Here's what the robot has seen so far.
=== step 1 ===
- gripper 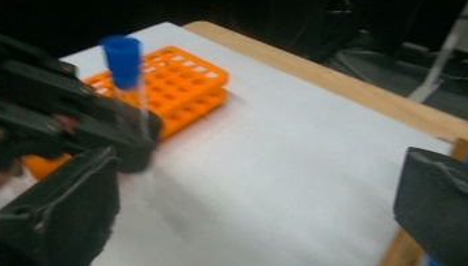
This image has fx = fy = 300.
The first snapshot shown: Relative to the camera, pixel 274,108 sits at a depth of 15.9 inches.
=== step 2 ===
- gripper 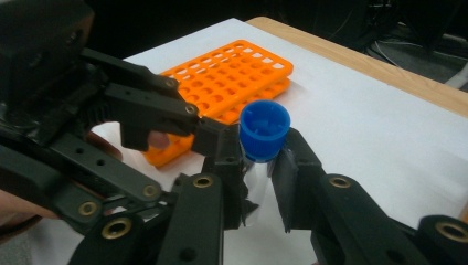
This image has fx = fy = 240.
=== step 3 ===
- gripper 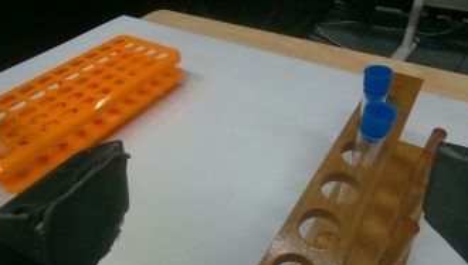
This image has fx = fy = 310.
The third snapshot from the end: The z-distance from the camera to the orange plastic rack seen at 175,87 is 13.8 inches.
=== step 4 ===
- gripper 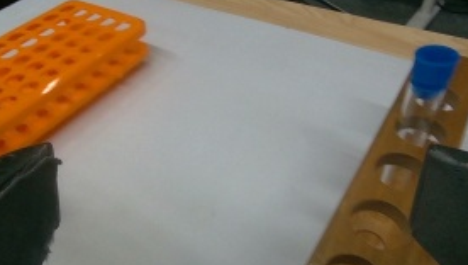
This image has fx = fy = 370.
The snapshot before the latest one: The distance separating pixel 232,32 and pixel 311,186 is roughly 18.4 inches.
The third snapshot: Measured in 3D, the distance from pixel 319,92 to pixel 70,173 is 13.7 inches.
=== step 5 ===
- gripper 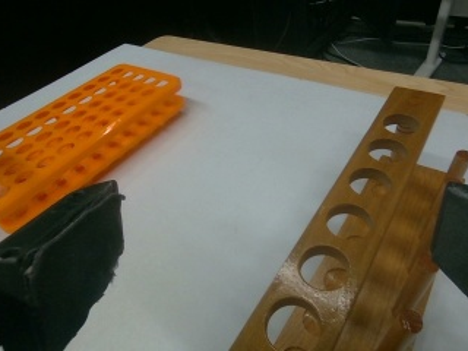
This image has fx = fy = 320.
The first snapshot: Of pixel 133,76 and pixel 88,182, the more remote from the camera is pixel 133,76.
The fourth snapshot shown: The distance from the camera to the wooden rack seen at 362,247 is 5.6 inches.
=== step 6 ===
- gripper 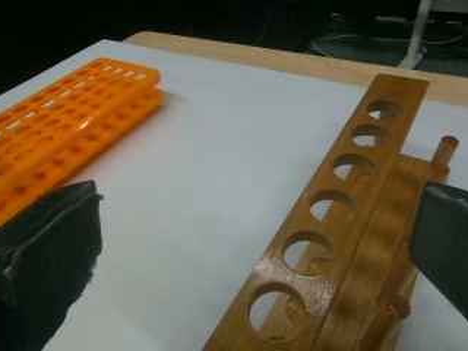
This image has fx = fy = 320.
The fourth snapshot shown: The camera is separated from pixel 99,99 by 13.9 inches.
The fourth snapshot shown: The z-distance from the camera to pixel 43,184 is 2.8 inches.
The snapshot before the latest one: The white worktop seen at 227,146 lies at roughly 13.9 inches from the camera.
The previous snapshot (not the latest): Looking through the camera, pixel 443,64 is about 59.1 inches away.
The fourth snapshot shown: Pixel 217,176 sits 11.0 inches from the camera.
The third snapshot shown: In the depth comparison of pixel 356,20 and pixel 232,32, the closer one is pixel 232,32.
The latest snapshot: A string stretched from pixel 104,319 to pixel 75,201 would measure 7.2 inches.
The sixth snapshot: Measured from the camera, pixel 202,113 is 15.2 inches away.
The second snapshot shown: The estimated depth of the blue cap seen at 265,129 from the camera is 3.0 inches.
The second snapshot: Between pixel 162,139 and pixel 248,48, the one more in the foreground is pixel 162,139.
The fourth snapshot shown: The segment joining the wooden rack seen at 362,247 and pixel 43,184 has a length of 4.6 inches.
